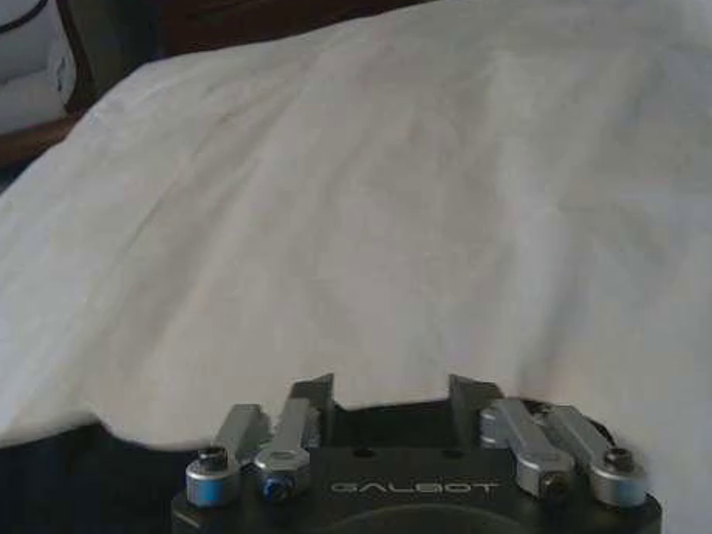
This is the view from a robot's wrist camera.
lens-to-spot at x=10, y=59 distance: 3199 mm
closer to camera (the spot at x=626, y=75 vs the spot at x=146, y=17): the spot at x=626, y=75
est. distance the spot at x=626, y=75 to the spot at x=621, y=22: 244 mm
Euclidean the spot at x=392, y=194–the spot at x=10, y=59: 3392 mm
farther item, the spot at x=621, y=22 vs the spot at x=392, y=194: the spot at x=621, y=22
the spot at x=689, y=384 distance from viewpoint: 306 mm
